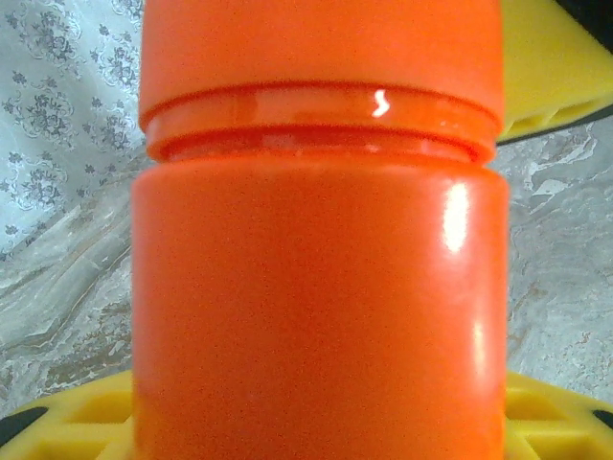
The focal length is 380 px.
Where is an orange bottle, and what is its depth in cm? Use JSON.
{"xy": [320, 211], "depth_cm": 4.6}
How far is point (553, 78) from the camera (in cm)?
9.0
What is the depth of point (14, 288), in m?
0.40
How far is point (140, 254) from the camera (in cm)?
5.6
